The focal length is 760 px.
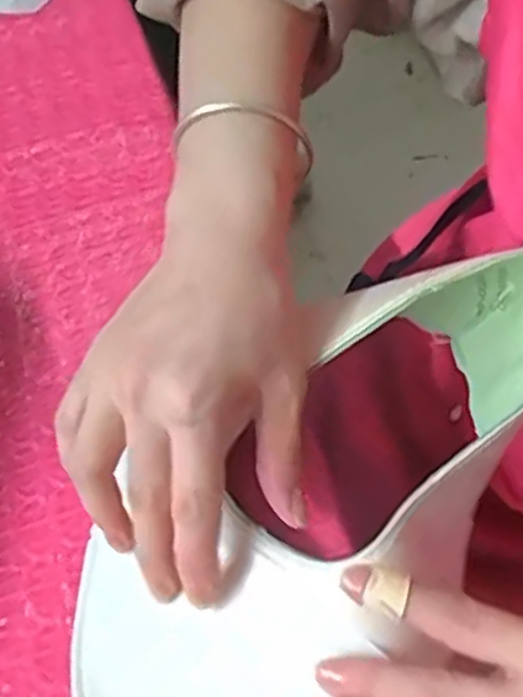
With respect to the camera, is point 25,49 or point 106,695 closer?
point 106,695

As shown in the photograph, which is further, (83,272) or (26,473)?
(83,272)

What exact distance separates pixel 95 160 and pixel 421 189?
1114mm

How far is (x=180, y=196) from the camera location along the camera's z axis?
0.300 m

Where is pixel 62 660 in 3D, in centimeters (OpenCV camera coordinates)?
(-7.5, 11.9, 28.6)

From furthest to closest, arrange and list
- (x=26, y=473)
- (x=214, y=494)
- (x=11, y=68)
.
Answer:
1. (x=11, y=68)
2. (x=26, y=473)
3. (x=214, y=494)

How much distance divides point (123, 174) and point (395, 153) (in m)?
1.101

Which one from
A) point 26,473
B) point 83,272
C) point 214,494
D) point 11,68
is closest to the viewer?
point 214,494

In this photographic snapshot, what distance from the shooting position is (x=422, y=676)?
242mm

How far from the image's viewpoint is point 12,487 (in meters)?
0.330

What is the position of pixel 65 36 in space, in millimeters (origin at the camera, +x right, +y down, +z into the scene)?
(-113, -181, 482)

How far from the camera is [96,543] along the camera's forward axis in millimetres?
308

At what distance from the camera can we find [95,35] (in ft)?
1.561

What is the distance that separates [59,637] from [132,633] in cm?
2.9

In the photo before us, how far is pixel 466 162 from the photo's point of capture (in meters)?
1.429

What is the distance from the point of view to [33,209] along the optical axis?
41.2 cm

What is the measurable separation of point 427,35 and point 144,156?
0.156 metres

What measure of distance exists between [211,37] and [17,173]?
14.6 cm

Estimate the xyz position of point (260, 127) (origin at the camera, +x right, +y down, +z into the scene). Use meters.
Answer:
(0.001, -0.086, 0.311)

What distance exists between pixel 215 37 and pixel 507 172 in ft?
0.443

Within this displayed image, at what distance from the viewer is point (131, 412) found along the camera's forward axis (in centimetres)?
26.5

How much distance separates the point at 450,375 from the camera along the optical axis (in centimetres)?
43.3
